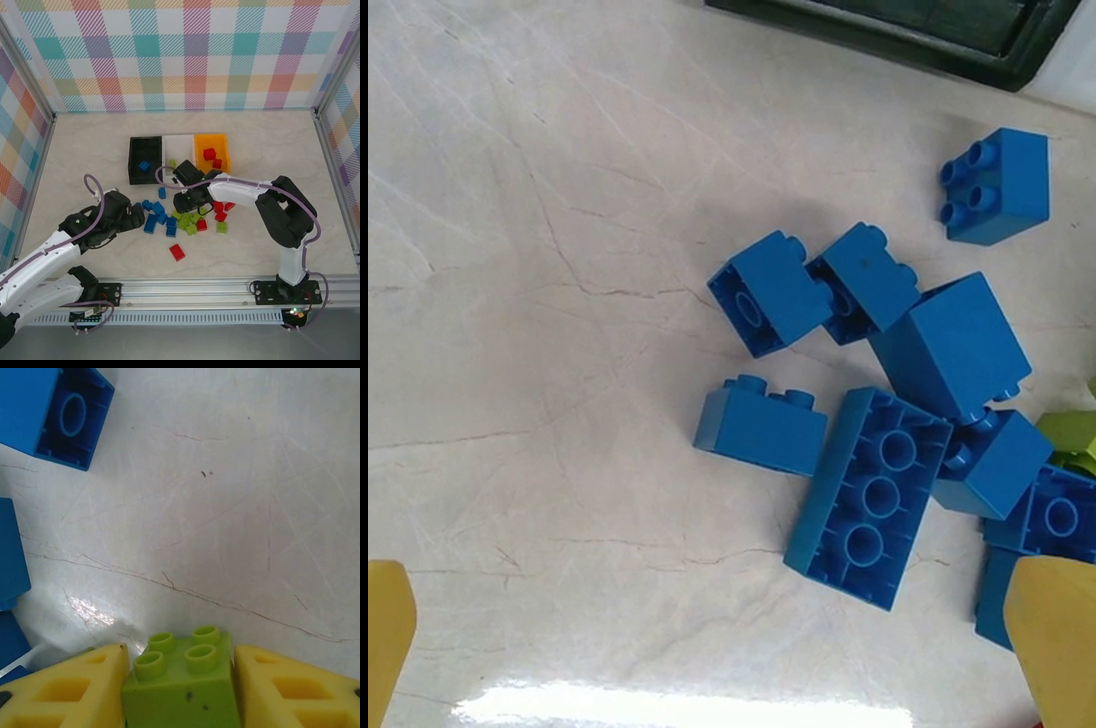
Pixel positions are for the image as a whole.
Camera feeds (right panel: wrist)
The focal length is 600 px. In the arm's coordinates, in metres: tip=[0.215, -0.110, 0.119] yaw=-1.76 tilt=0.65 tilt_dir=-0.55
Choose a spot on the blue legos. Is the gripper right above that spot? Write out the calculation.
Blue legos: at (872, 493)
Going straight down, the gripper lands at: (623, 521)
Offset right in the image ≈ 0.079 m
Offset up in the image ≈ 0.008 m
Image right, in the arm's axes = (cos(yaw), sin(yaw)) = (cos(-1.76), sin(-1.76)) = (-0.188, -0.982)
Image up, in the arm's axes = (-sin(yaw), cos(yaw)) = (0.982, -0.188)
Move = offset right · image right + offset up · image up = 0.079 · (-0.188, -0.982) + 0.008 · (0.982, -0.188) = (-0.007, -0.079) m
Target = tip + move = (0.215, -0.110) + (-0.007, -0.079) = (0.208, -0.189) m
Distance to move = √((-0.007)² + (-0.079)²) = 0.079 m
Lined up (within 0.02 m)? 0.079 ≥ 0.02, so no
